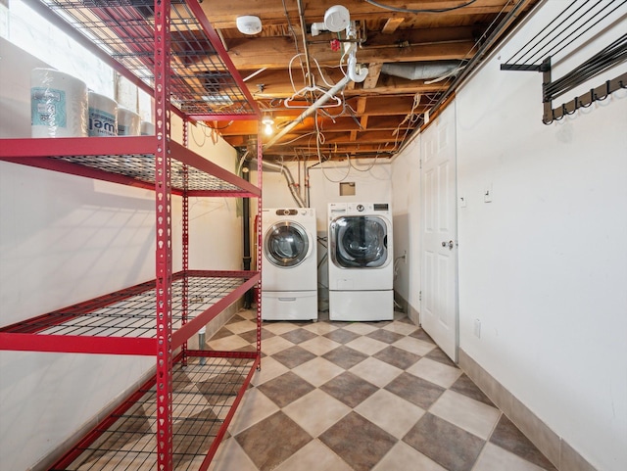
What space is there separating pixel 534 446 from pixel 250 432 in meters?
1.38

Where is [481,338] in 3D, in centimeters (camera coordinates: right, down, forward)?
(108, 66, 163)

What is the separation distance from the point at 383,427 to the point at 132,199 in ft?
6.22

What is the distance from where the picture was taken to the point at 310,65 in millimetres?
1712

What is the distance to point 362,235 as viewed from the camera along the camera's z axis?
2.98 m

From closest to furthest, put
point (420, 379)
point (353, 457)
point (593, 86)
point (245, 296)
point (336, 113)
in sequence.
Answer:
point (593, 86), point (353, 457), point (420, 379), point (336, 113), point (245, 296)

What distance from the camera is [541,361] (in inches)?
46.9

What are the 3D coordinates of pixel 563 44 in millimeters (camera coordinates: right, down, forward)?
(1054, -805, 1074)

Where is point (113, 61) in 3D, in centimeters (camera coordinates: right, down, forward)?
(-85, -74, 109)

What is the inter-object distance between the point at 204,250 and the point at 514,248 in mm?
2399

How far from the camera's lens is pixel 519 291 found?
4.34 feet

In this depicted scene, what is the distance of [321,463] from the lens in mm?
1132

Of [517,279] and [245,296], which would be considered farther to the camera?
[245,296]

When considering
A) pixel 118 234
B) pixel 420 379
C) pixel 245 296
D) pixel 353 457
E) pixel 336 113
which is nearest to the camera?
pixel 353 457

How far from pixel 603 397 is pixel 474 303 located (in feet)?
2.63

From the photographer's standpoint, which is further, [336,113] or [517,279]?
[336,113]

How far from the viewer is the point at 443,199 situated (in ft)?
7.02

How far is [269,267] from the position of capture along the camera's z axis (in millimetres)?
2932

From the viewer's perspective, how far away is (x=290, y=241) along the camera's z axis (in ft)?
10.1

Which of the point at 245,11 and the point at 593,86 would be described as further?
the point at 245,11

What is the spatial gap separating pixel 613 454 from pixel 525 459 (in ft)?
1.20

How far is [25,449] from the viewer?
966 mm

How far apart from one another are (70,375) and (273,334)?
62.9 inches
